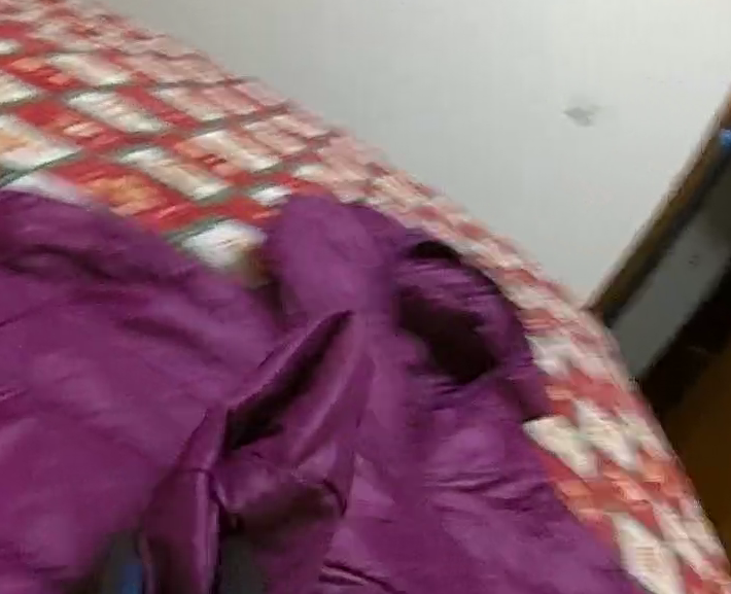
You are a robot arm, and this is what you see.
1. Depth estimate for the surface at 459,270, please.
I'd estimate 40.7 cm.
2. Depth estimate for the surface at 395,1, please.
I'd estimate 172.4 cm.
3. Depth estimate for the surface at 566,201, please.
I'd estimate 207.8 cm.
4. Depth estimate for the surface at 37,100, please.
I'd estimate 46.6 cm.
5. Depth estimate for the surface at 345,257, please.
I'd estimate 35.5 cm.
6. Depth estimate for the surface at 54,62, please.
I'd estimate 58.3 cm.
